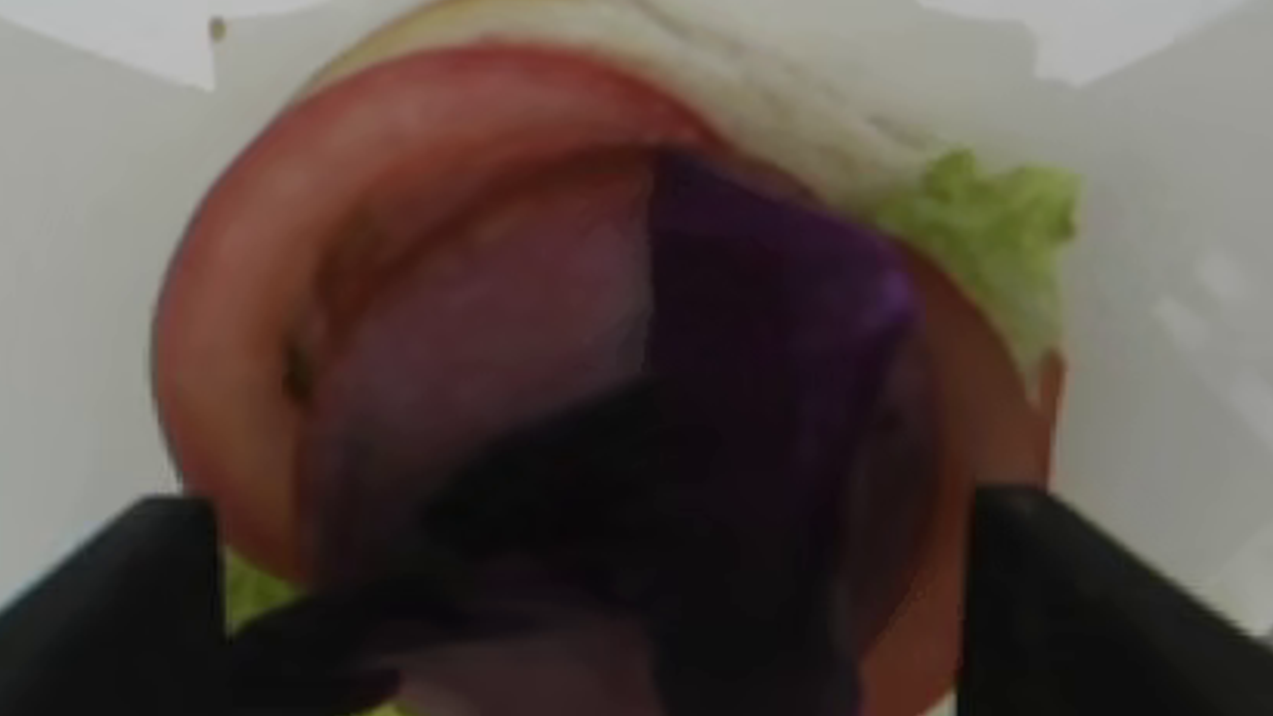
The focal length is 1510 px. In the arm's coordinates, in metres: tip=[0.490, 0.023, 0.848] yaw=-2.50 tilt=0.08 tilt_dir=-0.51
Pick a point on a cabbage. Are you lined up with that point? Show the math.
Cabbage: at (735, 478)
Spot straight below the gripper: (597, 552)
Error right in the picture ≈ 0.011 m
Error up in the picture ≈ 0.008 m
Picture right, in the arm's axes = (cos(yaw), sin(yaw)) = (cos(-2.50), sin(-2.50)) = (-0.801, -0.598)
Picture up, in the arm's axes = (-sin(yaw), cos(yaw)) = (0.598, -0.801)
Move = error right × picture right + error up × picture up = 0.011 × (-0.801, -0.598) + 0.008 × (0.598, -0.801) = (-0.004, -0.013) m
Target = tip + move = (0.490, 0.023) + (-0.004, -0.013) = (0.486, 0.010) m
Length of the move = √((-0.004)² + (-0.013)²) = 0.014 m
Lined up (within 0.02 m)? 0.014 < 0.02, so yes
